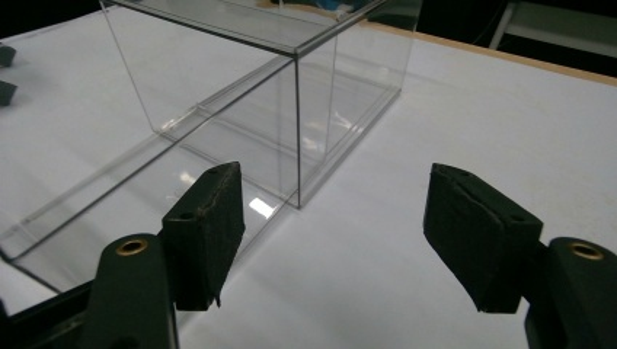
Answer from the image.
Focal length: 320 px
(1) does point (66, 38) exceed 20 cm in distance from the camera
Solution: yes
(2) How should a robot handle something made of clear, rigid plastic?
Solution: Grip it gently and move it slowly so that it doesn't crack or get scratched.
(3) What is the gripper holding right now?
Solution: Nothing, it is empty
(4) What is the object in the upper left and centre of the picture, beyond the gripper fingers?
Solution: It is a clear plastic container with straight edges.
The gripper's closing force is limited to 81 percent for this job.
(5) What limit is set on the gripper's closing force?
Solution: The closing force is limited to 81 percent.
